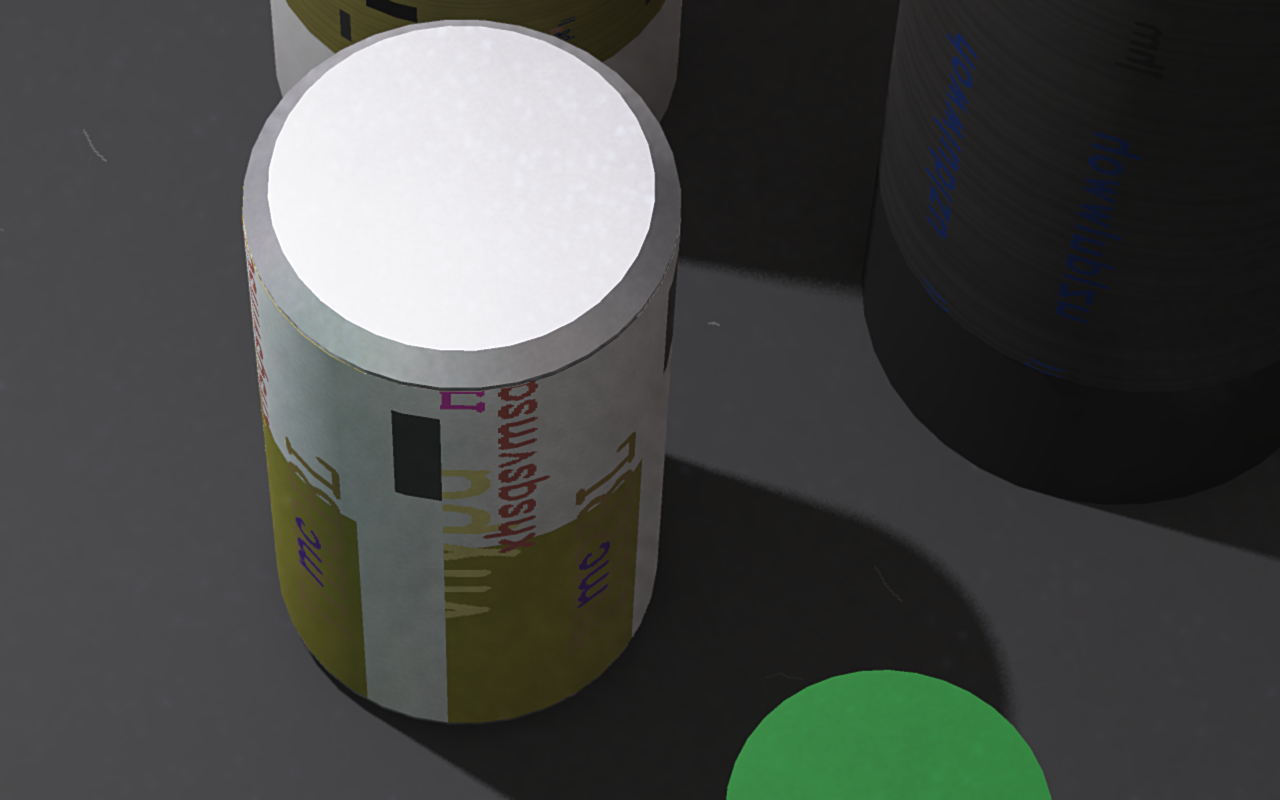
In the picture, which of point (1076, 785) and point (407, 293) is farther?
point (1076, 785)

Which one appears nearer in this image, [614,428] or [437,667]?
[614,428]

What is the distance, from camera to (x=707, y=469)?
2.436 feet

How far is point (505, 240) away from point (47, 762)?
147 millimetres

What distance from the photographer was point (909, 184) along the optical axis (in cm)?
70.2

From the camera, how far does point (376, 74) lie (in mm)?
635

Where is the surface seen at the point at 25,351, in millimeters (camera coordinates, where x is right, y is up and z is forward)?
(-110, 9, 750)

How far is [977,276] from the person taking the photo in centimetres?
69.6

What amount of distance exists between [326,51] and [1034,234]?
139 millimetres

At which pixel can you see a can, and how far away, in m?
(464, 363), 0.612 m

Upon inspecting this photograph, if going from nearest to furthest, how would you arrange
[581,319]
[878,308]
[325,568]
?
[581,319] < [325,568] < [878,308]

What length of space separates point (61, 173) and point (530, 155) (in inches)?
6.59

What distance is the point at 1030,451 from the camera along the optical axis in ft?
2.398

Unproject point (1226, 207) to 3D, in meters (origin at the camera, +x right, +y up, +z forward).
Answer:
(0.092, 0.030, 0.657)

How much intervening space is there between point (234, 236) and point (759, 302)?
97 millimetres

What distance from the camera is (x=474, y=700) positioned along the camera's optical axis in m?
0.703

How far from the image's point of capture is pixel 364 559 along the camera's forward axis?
2.190ft

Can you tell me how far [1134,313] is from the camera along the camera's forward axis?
685 mm
